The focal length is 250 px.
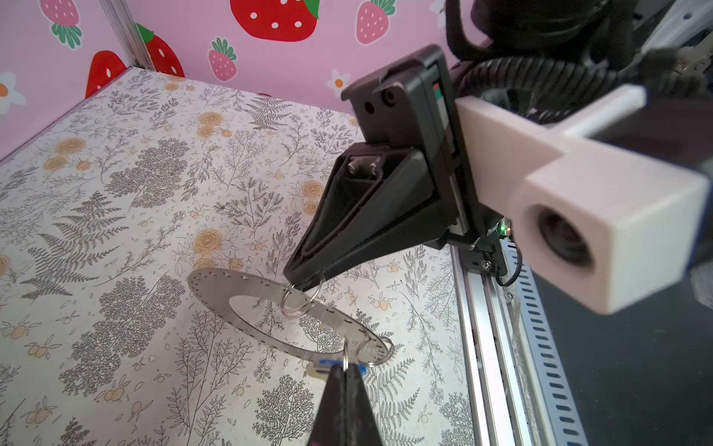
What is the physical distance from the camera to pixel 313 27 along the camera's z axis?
51.9cm

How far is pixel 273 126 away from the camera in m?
0.52

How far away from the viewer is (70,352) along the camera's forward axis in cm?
26.5

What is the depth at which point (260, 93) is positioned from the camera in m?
0.64

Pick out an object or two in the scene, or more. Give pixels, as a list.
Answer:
- keyring (303,312)

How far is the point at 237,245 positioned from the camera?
360 millimetres

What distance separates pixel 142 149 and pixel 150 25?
33.7cm

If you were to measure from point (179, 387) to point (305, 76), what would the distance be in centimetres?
60.6

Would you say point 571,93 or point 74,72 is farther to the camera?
point 74,72

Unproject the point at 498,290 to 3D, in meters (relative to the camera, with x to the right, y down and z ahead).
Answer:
(0.231, 0.080, 0.378)

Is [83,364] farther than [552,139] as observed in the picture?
Yes

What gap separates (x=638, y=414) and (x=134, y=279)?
2.143 ft

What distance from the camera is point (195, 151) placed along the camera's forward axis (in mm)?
451

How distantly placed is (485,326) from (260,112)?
1.841ft

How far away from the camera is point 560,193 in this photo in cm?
6.5

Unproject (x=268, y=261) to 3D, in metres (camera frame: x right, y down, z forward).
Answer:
(-0.110, 0.036, 0.353)

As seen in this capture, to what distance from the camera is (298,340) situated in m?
0.30

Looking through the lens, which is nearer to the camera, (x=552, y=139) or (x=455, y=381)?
(x=552, y=139)
